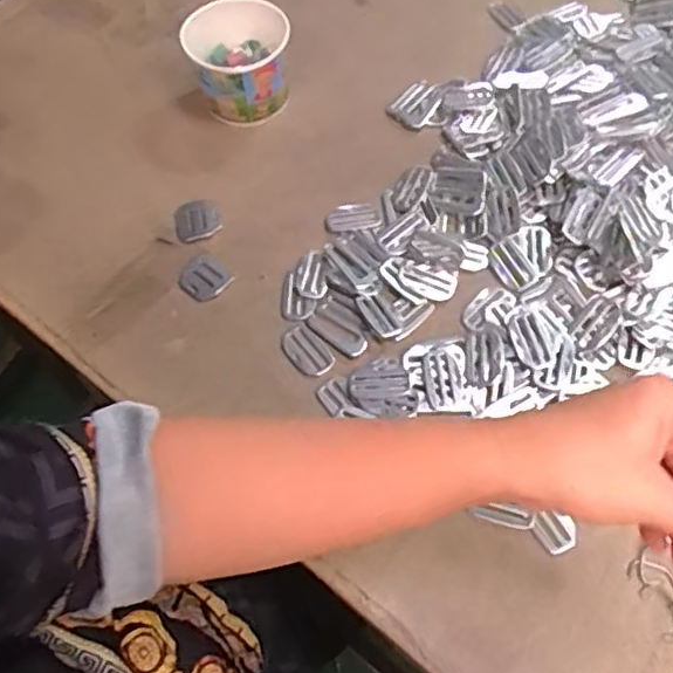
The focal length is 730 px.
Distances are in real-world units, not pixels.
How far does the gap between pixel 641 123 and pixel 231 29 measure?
37.4cm

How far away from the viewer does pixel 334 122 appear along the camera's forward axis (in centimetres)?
68.0

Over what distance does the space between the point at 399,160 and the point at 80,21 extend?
39.7 centimetres

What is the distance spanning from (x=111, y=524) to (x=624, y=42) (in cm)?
63.5

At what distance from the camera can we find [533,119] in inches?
24.89

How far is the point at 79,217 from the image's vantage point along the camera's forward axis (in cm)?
65.0

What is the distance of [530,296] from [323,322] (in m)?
0.163

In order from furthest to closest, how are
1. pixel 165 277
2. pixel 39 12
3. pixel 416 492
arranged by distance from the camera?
pixel 39 12
pixel 165 277
pixel 416 492

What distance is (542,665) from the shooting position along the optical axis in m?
0.448

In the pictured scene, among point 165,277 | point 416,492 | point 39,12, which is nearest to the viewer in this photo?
point 416,492

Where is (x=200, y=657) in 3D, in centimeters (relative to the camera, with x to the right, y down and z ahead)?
(-9.9, 23.4, 53.7)

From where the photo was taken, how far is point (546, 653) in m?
0.451

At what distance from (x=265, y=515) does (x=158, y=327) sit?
26.9cm

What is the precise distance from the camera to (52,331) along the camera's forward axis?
584 mm

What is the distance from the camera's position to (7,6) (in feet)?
2.564

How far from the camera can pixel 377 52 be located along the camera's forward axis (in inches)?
28.25

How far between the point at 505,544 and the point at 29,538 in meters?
0.311

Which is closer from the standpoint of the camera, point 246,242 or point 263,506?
point 263,506

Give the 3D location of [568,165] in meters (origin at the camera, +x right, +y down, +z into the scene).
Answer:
(0.193, -0.142, 0.601)

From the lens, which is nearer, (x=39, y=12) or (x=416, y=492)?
(x=416, y=492)

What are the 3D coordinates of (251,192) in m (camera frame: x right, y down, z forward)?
(-0.075, -0.127, 0.636)

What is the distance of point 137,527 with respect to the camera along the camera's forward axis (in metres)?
0.344

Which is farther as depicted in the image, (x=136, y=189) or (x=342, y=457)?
(x=136, y=189)
